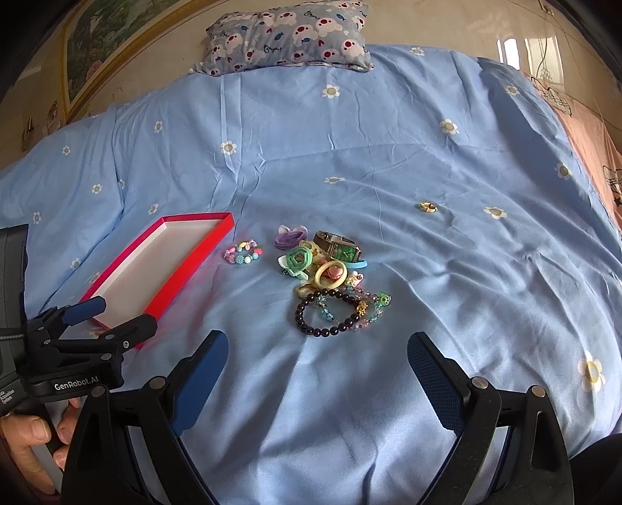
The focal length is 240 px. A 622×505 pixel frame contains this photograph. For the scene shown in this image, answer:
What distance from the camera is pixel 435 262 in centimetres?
25.7

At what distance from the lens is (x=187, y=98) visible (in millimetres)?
530

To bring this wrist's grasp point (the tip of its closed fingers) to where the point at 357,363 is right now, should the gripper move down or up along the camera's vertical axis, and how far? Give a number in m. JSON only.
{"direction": "down", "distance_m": 0.038}

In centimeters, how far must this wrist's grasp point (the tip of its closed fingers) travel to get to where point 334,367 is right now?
6.2

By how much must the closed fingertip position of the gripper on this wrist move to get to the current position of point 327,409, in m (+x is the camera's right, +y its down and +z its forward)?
(0.007, 0.062, 0.015)

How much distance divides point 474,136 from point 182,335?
2.314 feet

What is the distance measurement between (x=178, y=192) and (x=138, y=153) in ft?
0.959

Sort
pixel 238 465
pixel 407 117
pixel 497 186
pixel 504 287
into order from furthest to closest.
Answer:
pixel 407 117
pixel 497 186
pixel 504 287
pixel 238 465

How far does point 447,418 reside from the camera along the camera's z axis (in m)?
0.065

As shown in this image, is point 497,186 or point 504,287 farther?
point 497,186

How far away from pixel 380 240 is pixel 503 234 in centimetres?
19.1

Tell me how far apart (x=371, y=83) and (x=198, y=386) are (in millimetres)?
707

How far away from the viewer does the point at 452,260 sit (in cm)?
25.0

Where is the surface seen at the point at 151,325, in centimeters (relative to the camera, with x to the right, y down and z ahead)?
(-12.5, 4.5, 14.7)

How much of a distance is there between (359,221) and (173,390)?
1.070ft

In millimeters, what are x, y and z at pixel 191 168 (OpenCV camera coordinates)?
(-373, -296, 605)

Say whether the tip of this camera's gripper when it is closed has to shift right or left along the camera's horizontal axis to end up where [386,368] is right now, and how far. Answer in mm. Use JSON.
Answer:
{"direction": "right", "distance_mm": 51}

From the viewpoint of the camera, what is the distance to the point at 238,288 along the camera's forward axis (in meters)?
0.273

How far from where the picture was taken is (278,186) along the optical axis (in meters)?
0.524

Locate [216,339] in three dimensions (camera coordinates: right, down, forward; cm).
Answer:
(-4.5, 3.3, 9.8)

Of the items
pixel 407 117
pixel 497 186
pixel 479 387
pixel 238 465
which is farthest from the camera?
pixel 407 117

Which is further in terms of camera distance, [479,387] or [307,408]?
[307,408]

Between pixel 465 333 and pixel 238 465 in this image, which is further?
pixel 465 333

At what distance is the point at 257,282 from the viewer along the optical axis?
0.932 feet

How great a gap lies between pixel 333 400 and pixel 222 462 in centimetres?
9.5

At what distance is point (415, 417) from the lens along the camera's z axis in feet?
0.404

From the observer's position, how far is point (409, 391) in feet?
0.452
